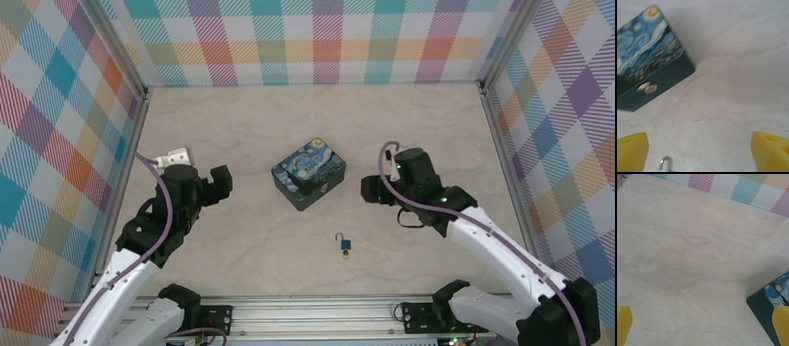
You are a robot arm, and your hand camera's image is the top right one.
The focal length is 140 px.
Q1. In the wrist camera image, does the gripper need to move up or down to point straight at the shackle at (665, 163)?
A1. Down.

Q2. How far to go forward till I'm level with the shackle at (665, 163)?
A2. 9.4 cm.

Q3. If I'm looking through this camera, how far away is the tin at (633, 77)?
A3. 22.4 cm.

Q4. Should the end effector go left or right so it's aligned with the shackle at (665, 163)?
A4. Left.

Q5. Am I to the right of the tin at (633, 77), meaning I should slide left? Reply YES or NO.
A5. YES.

